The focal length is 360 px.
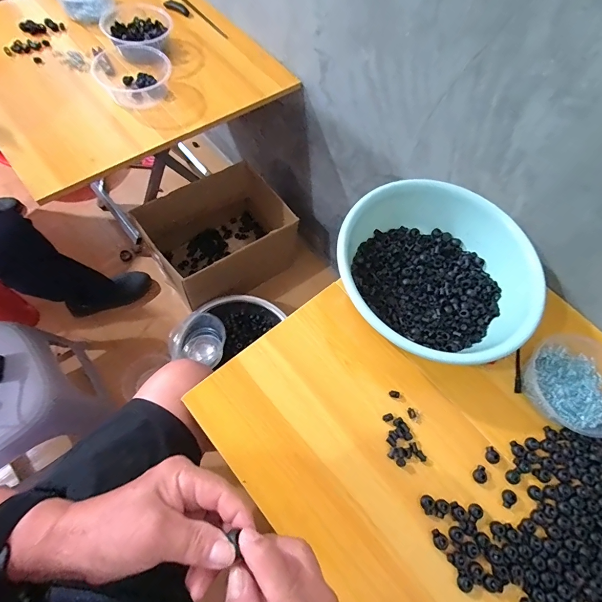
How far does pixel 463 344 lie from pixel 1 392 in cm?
83.8

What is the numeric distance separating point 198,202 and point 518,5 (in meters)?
0.884

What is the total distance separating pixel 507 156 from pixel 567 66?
13.6 cm

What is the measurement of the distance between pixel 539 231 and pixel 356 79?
45.4 cm

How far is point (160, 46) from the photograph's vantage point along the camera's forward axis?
810mm

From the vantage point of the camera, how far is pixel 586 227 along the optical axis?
1.754 ft

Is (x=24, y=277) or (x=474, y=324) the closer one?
(x=474, y=324)

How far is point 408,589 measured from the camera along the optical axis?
432 mm

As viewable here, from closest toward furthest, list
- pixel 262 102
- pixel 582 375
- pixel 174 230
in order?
pixel 582 375 < pixel 262 102 < pixel 174 230

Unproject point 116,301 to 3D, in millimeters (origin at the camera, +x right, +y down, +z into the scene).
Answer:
(-558, 2, 1078)

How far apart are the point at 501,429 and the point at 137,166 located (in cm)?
136.7

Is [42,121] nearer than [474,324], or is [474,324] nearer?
[474,324]

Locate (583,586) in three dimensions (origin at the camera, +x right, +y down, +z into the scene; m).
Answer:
(0.346, 0.350, 0.436)

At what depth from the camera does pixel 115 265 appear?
1.171 m

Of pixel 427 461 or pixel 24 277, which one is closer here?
pixel 427 461

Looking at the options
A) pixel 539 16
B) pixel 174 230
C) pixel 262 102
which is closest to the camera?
pixel 539 16

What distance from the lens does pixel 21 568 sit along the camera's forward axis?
0.235 metres

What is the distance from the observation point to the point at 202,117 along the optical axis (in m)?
0.765

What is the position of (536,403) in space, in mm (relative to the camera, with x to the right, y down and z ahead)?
(338, 146, 511)

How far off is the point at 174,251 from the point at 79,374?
1.516 feet

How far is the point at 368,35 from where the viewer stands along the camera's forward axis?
0.641 m

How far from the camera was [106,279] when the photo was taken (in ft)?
3.332

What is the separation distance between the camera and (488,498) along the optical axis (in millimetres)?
474
